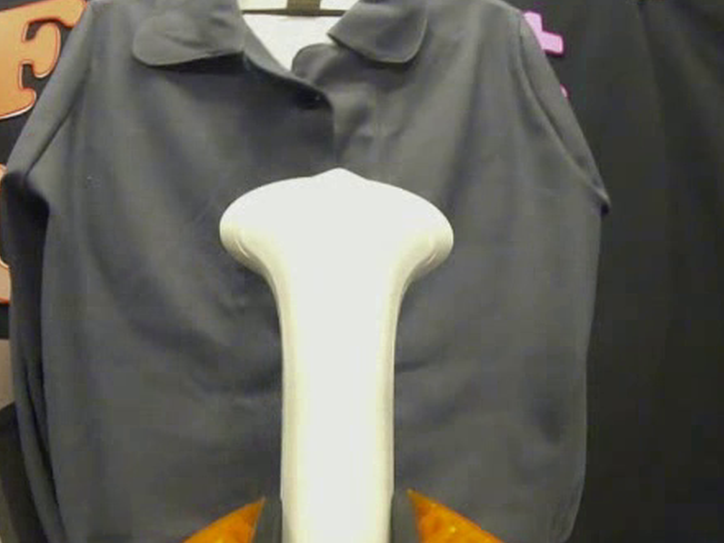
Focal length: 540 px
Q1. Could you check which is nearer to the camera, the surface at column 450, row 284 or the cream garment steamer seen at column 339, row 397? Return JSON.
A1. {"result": "cream garment steamer seen at column 339, row 397"}

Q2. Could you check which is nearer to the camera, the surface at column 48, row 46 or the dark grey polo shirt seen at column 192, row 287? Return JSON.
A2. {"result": "dark grey polo shirt seen at column 192, row 287"}

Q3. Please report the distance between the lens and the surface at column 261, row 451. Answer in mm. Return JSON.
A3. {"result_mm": 341}

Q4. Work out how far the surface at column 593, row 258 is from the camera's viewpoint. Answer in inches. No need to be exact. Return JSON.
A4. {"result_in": 14}

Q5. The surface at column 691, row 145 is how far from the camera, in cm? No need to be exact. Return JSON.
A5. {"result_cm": 115}

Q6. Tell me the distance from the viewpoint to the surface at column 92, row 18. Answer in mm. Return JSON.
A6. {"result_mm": 372}

